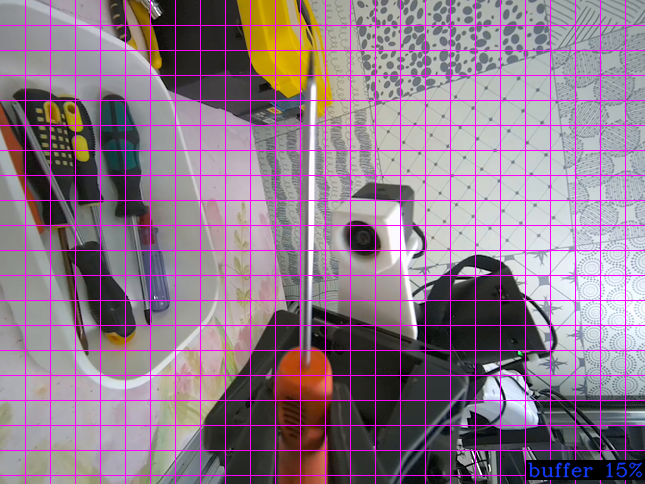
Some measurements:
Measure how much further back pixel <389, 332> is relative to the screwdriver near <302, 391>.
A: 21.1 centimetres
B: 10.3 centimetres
B

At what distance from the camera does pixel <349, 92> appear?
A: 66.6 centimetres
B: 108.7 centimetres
A

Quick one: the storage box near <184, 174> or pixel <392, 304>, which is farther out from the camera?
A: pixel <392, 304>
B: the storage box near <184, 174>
B

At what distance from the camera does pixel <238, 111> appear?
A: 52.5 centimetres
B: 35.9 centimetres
A

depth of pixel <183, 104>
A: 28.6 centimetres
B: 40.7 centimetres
B

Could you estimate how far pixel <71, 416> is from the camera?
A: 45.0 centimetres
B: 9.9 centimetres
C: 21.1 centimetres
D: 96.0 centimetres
C

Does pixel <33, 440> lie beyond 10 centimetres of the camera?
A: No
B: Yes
B

